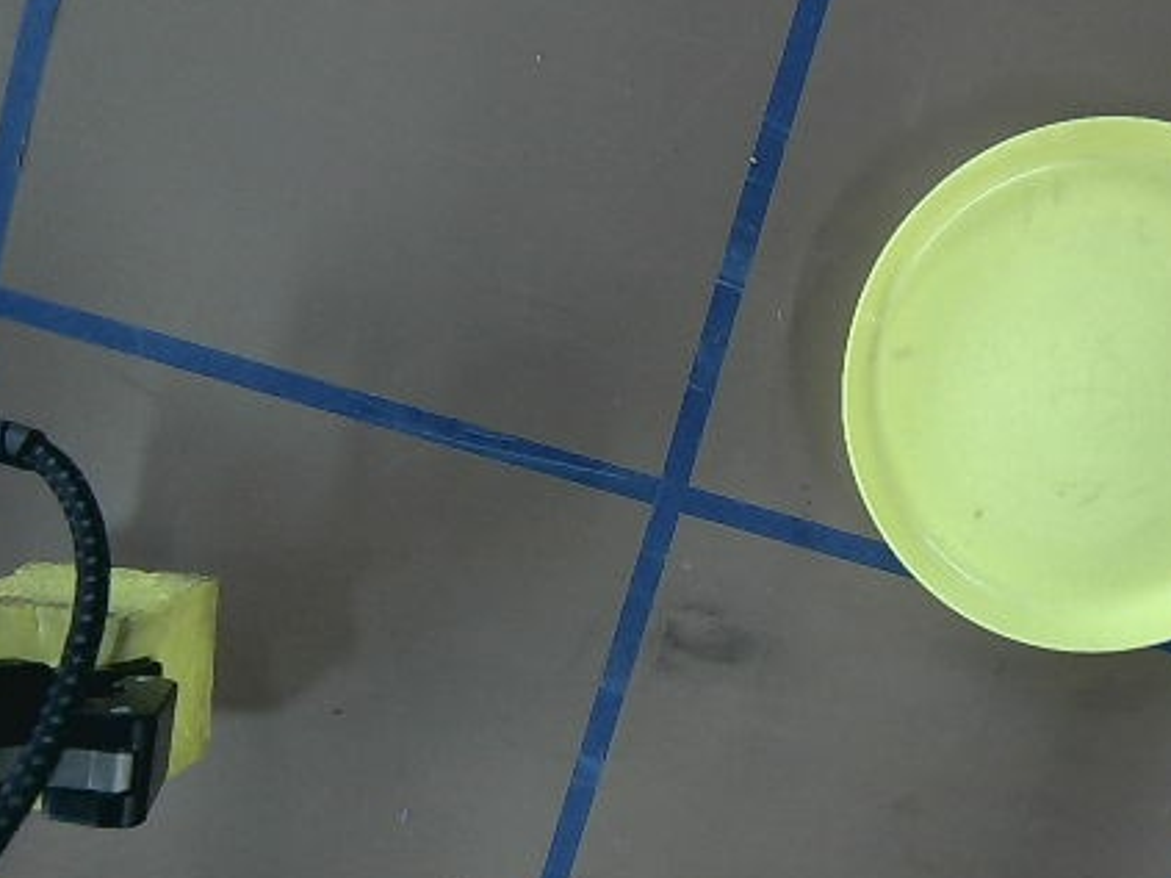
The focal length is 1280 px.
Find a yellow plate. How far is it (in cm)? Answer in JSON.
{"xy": [1103, 383], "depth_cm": 45.6}
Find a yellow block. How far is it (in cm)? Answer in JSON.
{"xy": [161, 610], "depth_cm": 39.3}
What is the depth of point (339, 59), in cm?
42.6
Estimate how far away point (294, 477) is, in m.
0.447
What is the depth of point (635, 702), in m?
0.467
